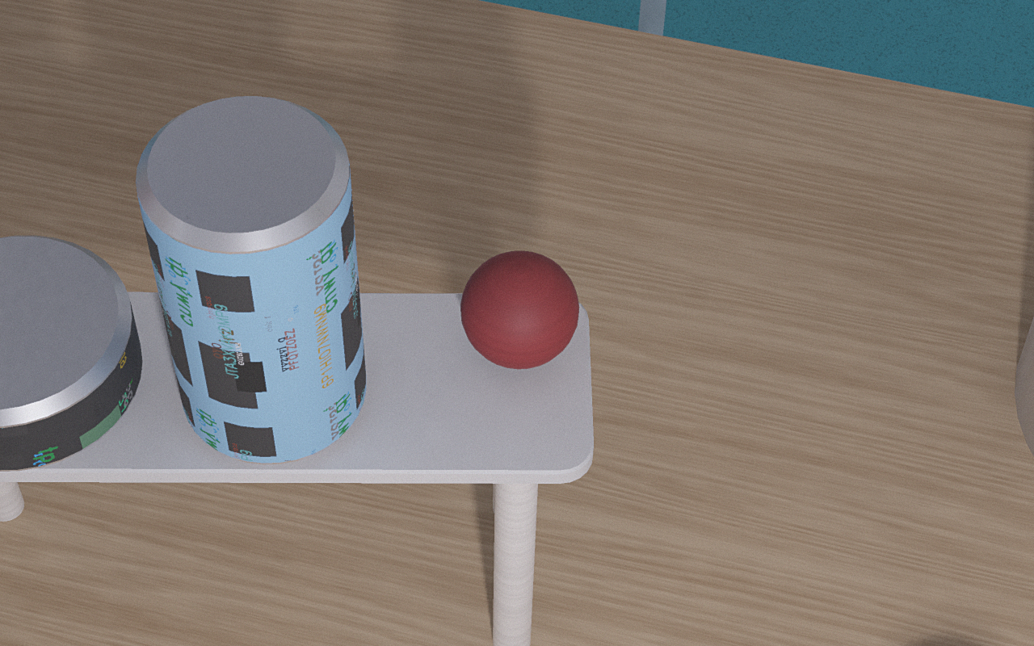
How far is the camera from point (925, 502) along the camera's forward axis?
0.81m

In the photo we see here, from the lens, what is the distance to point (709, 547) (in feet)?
2.59

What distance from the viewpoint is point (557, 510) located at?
0.80 metres

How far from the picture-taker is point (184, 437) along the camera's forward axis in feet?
2.15

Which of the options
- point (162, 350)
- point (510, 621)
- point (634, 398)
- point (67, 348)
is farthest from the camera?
point (634, 398)

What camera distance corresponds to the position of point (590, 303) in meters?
0.87

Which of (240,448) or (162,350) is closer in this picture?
(240,448)

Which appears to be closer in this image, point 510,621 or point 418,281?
point 510,621

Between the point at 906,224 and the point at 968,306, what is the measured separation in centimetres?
5.6

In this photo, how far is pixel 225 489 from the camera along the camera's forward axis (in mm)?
805

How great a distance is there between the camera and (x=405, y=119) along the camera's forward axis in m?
0.95

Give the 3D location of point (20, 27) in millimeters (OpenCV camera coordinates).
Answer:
(-264, -157, 983)

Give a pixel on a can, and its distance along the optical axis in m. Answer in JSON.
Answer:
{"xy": [257, 275], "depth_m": 0.563}

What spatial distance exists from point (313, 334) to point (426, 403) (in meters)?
0.08

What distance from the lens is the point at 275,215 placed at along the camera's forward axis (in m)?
0.56

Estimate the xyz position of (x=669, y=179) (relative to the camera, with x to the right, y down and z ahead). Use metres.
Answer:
(0.076, -0.072, 0.923)

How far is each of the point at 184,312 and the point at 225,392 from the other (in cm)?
3.8

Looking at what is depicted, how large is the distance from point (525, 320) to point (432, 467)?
61mm
